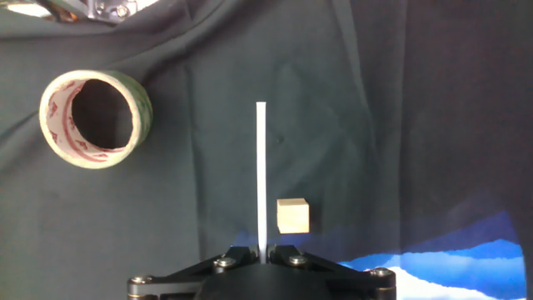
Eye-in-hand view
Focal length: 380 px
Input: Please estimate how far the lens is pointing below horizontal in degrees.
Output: 83 degrees
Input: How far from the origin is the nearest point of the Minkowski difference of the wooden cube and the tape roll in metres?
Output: 0.145 m
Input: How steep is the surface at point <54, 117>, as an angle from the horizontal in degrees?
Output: 86 degrees
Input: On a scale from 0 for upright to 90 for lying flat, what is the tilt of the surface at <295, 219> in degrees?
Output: 86 degrees
